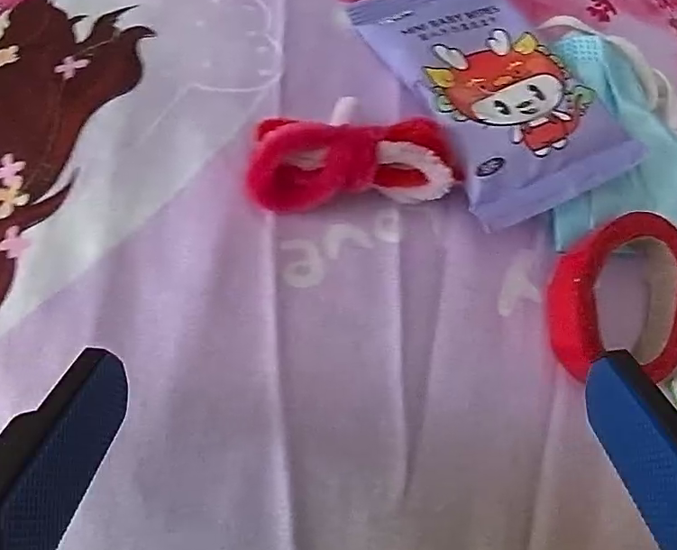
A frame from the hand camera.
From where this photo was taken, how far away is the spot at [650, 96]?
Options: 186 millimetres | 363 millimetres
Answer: 186 millimetres
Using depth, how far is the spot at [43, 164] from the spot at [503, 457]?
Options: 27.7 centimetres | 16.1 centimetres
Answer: 16.1 centimetres
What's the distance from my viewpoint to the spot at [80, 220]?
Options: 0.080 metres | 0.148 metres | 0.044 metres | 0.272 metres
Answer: 0.148 metres
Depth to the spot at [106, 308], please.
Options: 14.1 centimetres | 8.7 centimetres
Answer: 14.1 centimetres
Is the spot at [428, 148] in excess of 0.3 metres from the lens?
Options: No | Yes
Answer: No
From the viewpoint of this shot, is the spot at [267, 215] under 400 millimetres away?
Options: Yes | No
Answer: Yes
